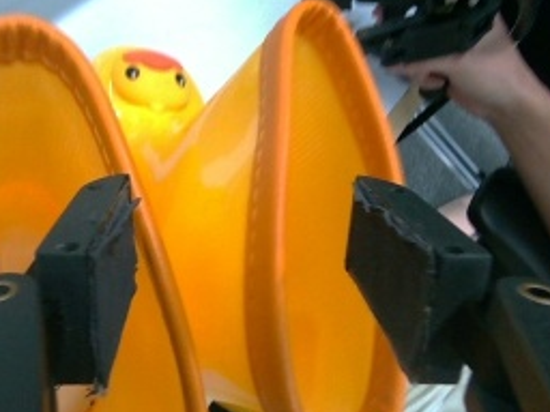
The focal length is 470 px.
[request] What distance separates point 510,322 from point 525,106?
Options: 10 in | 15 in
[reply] 15 in
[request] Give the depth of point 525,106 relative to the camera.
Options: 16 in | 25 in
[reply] 16 in
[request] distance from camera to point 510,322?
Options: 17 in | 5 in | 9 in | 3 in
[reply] 3 in
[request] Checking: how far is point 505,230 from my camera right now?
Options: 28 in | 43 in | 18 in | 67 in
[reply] 18 in
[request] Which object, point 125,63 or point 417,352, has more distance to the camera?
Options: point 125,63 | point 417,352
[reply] point 125,63
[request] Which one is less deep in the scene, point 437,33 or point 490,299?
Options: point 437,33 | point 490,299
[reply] point 490,299
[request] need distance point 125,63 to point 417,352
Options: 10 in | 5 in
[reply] 10 in
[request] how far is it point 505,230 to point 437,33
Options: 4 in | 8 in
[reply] 8 in
